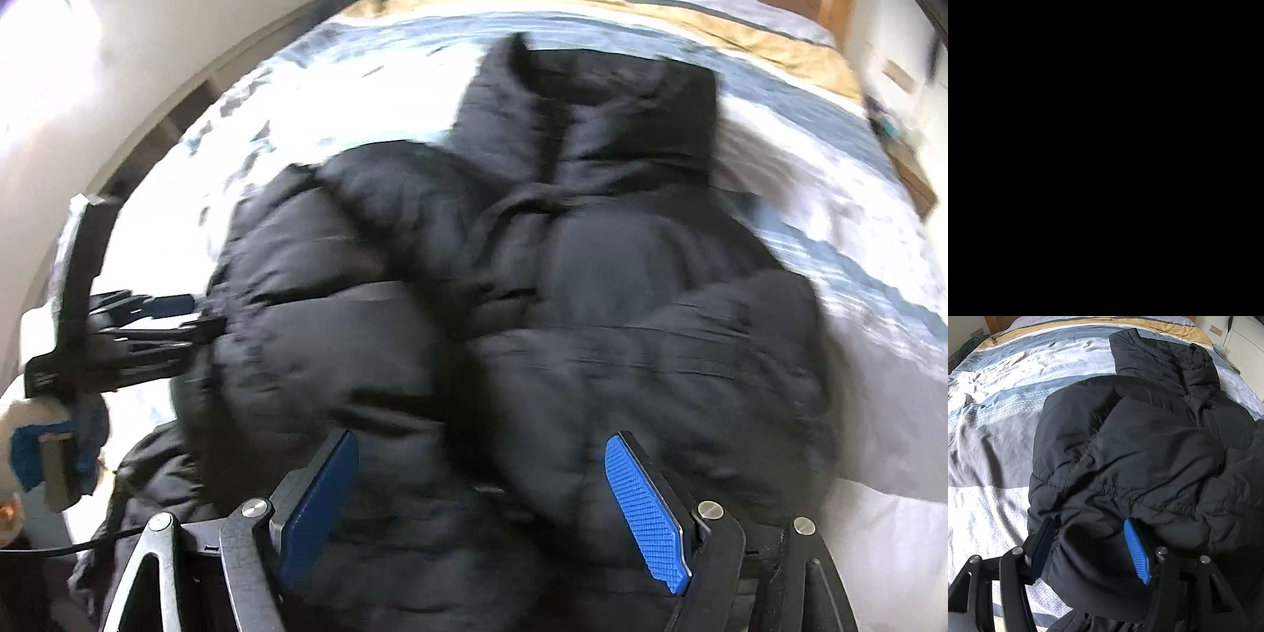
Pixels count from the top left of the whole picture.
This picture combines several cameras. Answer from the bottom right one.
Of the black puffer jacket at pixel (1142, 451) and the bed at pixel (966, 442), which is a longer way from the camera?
the bed
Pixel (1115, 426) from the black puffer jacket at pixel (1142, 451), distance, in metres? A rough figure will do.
0.03 metres
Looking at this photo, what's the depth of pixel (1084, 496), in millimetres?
123 millimetres
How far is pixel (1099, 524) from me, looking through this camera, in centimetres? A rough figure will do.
12 centimetres
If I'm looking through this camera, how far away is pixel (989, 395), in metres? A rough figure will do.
0.29 metres
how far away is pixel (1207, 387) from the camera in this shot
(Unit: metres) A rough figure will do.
0.25 metres
